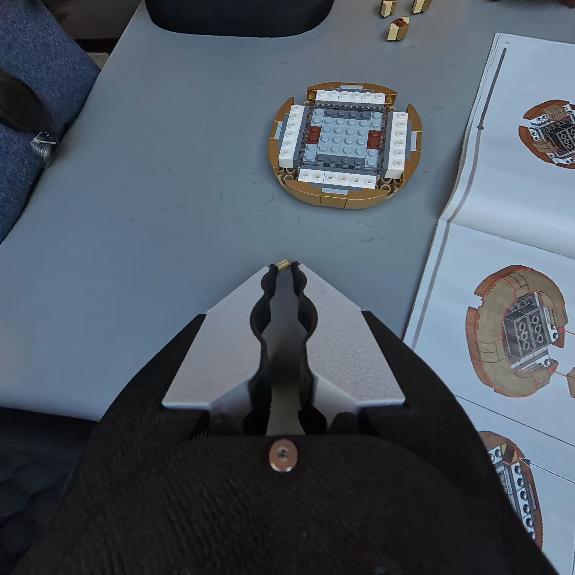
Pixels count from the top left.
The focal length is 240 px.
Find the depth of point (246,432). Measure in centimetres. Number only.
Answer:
13.0
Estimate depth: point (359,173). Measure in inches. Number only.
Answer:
6.0
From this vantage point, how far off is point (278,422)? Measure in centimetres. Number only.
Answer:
13.0
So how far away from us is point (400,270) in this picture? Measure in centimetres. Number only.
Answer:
15.0
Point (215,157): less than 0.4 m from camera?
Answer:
Yep.
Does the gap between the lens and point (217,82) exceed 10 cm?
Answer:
Yep.
